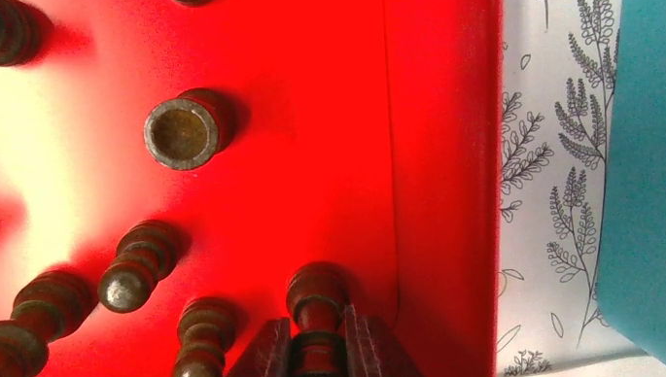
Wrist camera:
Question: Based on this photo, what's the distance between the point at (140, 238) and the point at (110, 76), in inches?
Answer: 1.6

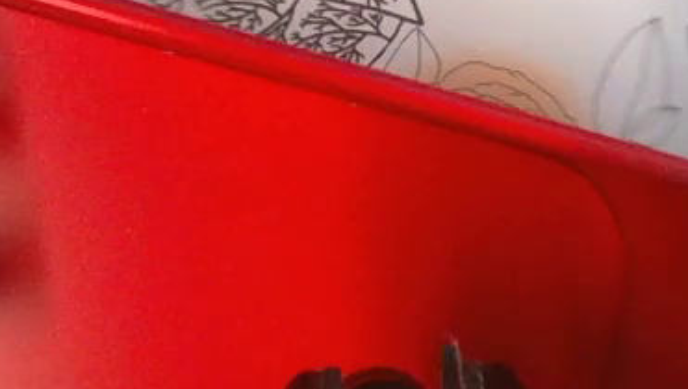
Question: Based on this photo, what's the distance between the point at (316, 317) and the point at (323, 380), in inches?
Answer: 2.2

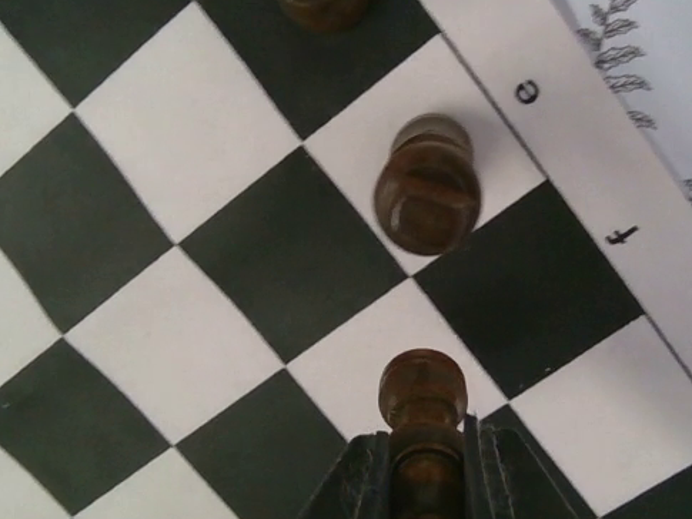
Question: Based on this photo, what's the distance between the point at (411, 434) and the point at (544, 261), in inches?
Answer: 2.3

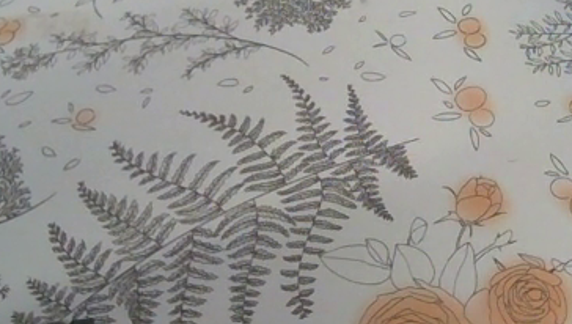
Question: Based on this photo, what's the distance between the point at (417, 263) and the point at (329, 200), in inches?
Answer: 1.6

